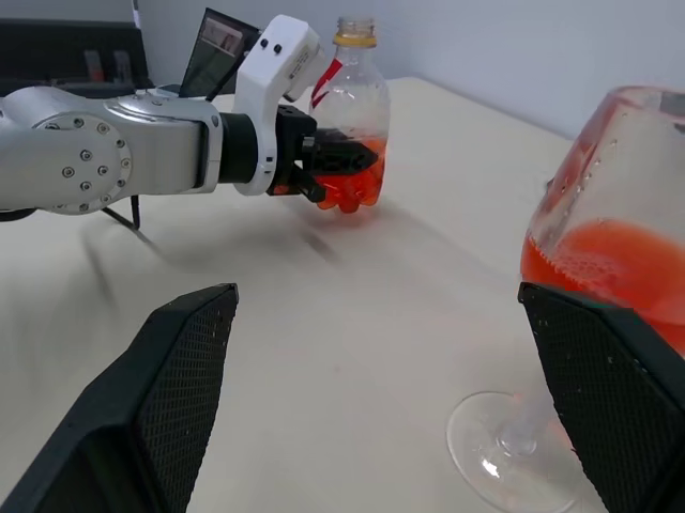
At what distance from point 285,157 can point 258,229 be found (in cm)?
6.9

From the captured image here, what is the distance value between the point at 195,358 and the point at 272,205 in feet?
0.960

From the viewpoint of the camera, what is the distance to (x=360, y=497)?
175mm

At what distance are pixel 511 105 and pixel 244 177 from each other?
22.28 inches

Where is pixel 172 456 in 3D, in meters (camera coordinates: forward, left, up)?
(0.065, 0.025, -0.031)

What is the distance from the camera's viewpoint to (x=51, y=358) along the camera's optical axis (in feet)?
0.720

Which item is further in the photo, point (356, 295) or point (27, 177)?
point (356, 295)

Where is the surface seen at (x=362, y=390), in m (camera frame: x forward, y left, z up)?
(0.219, -0.014, -0.070)

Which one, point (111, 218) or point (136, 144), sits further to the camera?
point (111, 218)

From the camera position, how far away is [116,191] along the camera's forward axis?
230 millimetres

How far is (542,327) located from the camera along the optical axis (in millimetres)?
93

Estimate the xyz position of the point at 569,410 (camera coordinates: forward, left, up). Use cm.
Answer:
(8.3, -4.7, -3.1)

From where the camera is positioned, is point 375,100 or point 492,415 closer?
point 492,415

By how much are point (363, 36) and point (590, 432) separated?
274 millimetres

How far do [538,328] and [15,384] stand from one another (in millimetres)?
238

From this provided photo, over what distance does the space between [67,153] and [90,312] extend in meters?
0.096

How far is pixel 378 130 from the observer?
30.9 centimetres

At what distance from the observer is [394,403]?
21.5 cm

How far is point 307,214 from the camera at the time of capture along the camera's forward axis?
0.356 m

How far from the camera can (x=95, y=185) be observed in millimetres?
219

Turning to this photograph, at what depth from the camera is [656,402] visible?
0.060 meters
